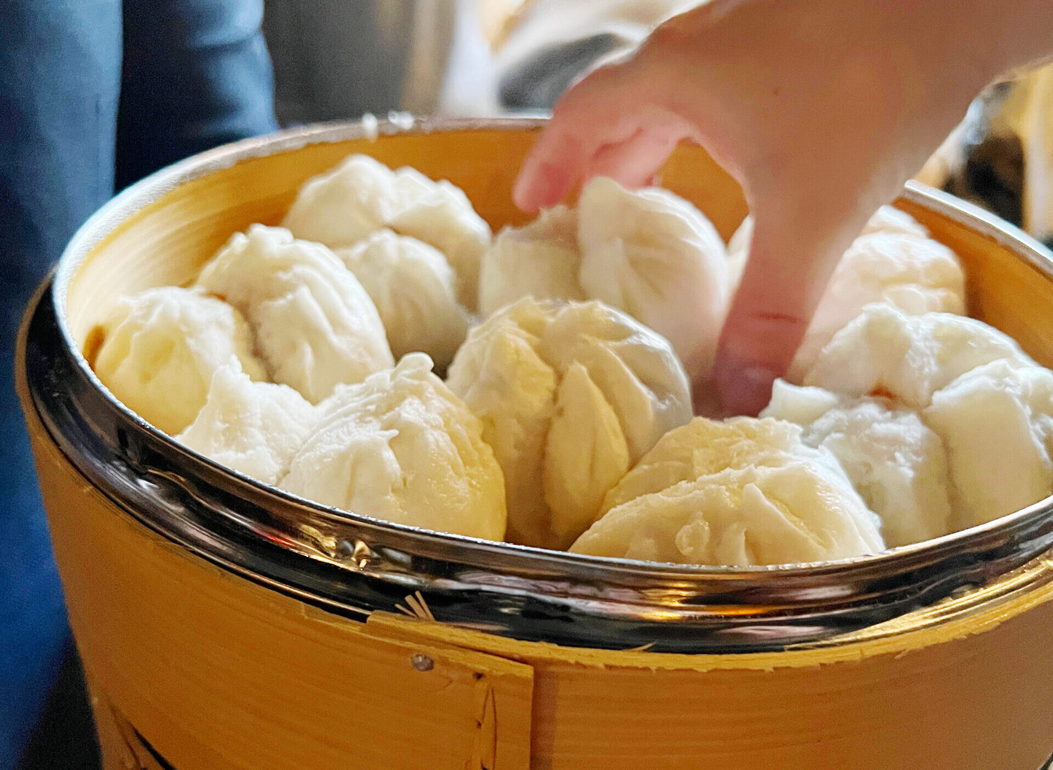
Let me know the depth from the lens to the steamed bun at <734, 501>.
30.8 centimetres.
